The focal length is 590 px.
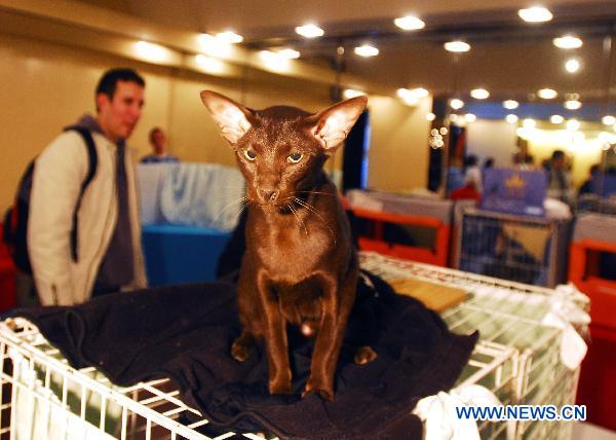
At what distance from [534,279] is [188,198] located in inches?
66.8

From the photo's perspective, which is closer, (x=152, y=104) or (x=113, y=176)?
(x=113, y=176)

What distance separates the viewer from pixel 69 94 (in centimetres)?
270

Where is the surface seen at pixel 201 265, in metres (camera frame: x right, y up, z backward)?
(-0.50, -0.21, -2.77)

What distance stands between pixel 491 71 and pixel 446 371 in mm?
2253

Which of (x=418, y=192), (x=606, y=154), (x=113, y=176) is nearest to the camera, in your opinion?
(x=113, y=176)

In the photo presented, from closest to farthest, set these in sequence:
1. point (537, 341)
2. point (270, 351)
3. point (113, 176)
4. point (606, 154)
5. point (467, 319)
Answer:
point (270, 351) < point (537, 341) < point (467, 319) < point (113, 176) < point (606, 154)

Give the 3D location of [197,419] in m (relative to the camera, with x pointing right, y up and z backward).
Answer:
(-0.12, -0.21, -0.62)

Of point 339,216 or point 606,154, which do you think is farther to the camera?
point 606,154

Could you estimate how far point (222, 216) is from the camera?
116 inches

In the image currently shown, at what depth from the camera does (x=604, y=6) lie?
82.1 inches

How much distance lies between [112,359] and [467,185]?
2319 mm

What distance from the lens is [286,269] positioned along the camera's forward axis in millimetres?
680

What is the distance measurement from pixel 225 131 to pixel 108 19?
87.7 inches

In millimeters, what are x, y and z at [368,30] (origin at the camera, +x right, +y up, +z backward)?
(276, 870, -2707)

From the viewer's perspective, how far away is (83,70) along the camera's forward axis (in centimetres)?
276

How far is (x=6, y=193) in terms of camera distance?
7.90ft

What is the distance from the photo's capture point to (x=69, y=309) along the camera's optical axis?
82 centimetres

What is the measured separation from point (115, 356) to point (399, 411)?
0.39m

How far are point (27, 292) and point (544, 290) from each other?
168cm

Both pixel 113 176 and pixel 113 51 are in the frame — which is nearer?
pixel 113 176

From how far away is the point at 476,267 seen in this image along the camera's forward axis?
2.37 metres

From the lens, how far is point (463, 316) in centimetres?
106
